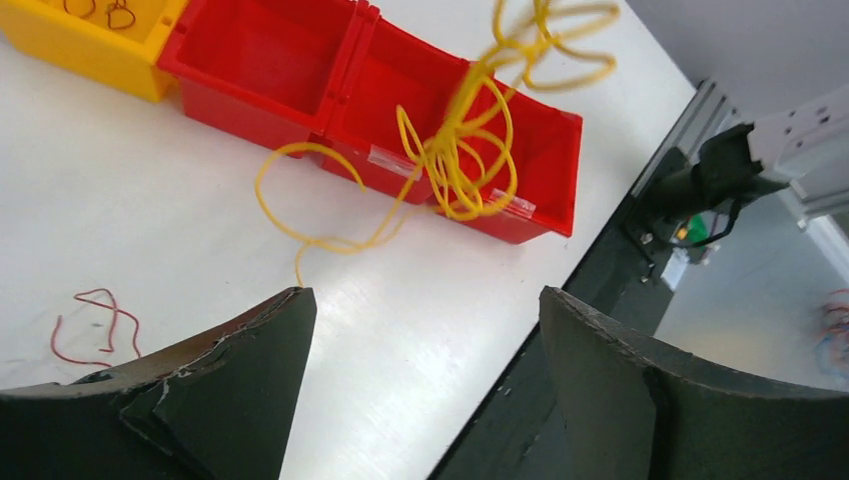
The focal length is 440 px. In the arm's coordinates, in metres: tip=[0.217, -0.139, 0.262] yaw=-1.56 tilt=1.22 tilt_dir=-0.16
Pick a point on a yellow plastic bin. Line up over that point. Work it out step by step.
Yellow plastic bin: at (98, 37)
Where the gripper would land: (309, 346)
Error right in the image ≈ -0.165 m
Error up in the image ≈ 0.186 m
Image right, in the arm's axes = (cos(yaw), sin(yaw)) = (cos(-1.56), sin(-1.56)) = (0.011, -1.000)
Image up, in the arm's axes = (-sin(yaw), cos(yaw)) = (1.000, 0.011)
Move = error right × image right + error up × image up = -0.165 × (0.011, -1.000) + 0.186 × (1.000, 0.011) = (0.184, 0.167) m
New position = tip + move = (0.217, -0.139) + (0.184, 0.167) = (0.401, 0.028) m
Length of the move = √(0.184² + 0.167²) = 0.248 m
Already lined up (within 0.02 m)? 0.248 ≥ 0.02, so no
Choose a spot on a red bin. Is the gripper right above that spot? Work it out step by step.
Red bin: at (257, 54)
Where the gripper would land: (309, 346)
Error right in the image ≈ -0.072 m
Error up in the image ≈ 0.264 m
Image right, in the arm's axes = (cos(yaw), sin(yaw)) = (cos(-1.56), sin(-1.56)) = (0.011, -1.000)
Image up, in the arm's axes = (-sin(yaw), cos(yaw)) = (1.000, 0.011)
Move = error right × image right + error up × image up = -0.072 × (0.011, -1.000) + 0.264 × (1.000, 0.011) = (0.263, 0.075) m
New position = tip + move = (0.217, -0.139) + (0.263, 0.075) = (0.480, -0.064) m
Length of the move = √(0.263² + 0.075²) = 0.273 m
Lined up (within 0.02 m)? 0.273 ≥ 0.02, so no
